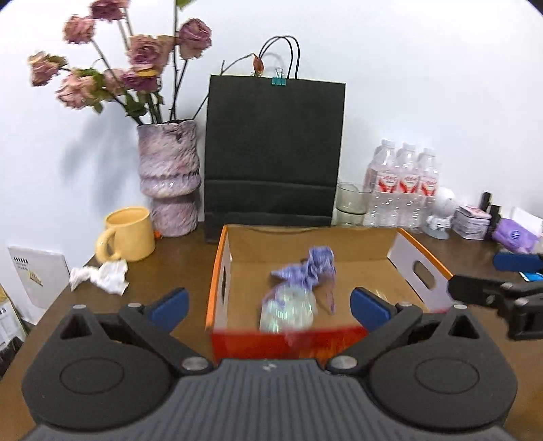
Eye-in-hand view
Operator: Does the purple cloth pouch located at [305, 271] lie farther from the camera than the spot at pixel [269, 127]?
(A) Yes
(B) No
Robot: B
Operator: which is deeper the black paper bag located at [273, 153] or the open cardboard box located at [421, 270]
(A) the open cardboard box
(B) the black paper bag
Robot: B
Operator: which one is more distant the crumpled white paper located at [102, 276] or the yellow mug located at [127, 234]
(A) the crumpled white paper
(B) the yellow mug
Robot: B
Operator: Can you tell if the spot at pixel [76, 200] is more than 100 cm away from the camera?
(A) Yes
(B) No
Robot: B
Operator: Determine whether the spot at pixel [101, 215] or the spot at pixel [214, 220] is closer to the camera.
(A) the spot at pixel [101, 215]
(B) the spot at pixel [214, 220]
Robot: B
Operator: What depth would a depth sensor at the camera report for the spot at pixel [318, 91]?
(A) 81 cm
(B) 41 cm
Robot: B
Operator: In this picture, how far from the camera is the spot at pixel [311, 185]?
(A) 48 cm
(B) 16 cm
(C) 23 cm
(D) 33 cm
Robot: A
